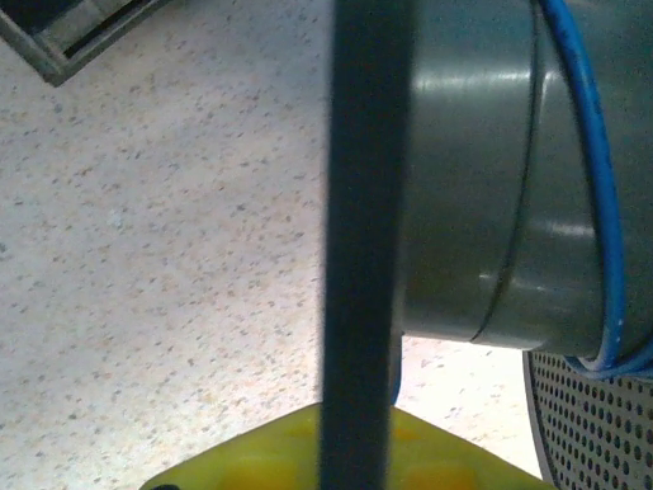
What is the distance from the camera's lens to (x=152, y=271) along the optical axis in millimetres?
294

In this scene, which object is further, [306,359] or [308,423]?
[306,359]

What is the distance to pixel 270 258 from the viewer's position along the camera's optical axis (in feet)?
0.995

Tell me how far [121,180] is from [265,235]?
0.090 metres

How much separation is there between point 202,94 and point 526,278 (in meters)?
0.249

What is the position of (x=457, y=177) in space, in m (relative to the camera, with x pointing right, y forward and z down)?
(0.025, 0.096, -0.013)

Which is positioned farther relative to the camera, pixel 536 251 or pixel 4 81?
pixel 4 81

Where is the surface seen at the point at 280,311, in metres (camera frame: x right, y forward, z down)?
(-0.028, 0.304, 0.041)

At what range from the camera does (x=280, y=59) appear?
0.306 m

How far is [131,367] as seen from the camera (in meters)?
0.292

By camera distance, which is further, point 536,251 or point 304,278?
point 304,278

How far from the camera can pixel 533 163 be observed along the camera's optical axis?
95 mm

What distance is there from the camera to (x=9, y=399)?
0.283 m

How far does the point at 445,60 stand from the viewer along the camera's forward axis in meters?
0.094

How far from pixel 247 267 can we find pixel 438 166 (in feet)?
0.720

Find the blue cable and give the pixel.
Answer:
(600,206)

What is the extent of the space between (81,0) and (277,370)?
225 mm

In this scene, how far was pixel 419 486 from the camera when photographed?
70mm
